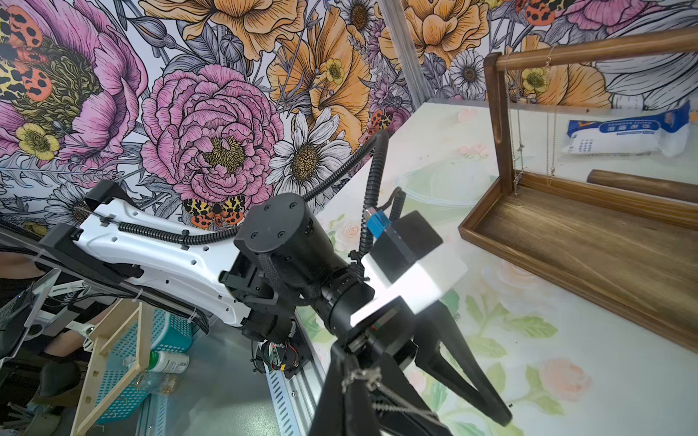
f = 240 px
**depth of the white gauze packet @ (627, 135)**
0.391 m.

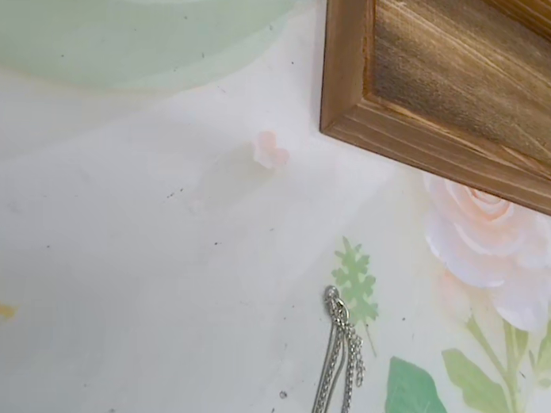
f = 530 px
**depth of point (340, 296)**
0.232 m.

